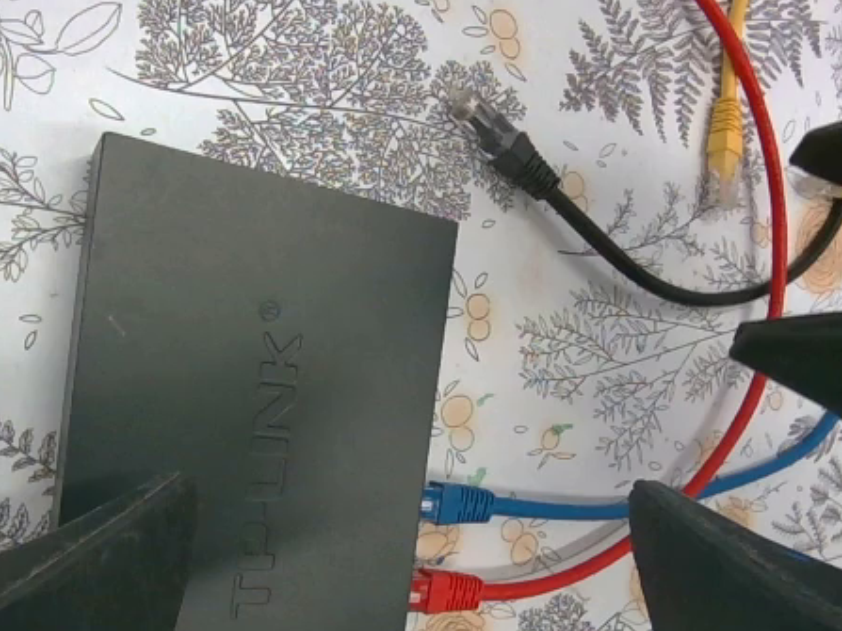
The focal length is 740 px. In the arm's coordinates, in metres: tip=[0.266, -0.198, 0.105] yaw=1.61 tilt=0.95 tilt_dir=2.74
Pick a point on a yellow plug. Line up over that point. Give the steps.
Yellow plug: pixel (724, 145)
Going straight down, the gripper lands at: (298, 461)
Error right in the image ≈ 0.183 m
Error up in the image ≈ 0.115 m
Image right, in the arm's axes = (cos(yaw), sin(yaw)) = (cos(1.61), sin(1.61)) = (-0.039, 0.999)
Image up, in the arm's axes = (-sin(yaw), cos(yaw)) = (-0.999, -0.039)
Move = error right * image right + error up * image up = 0.183 * (-0.039, 0.999) + 0.115 * (-0.999, -0.039) = (-0.122, 0.178) m
Target = tip + move = (0.266, -0.198) + (-0.122, 0.178) = (0.144, -0.020) m
Distance to move = sqrt((-0.122)^2 + 0.178^2) = 0.216 m
Already lined up (within 0.02 m)? 0.216 >= 0.02, so no
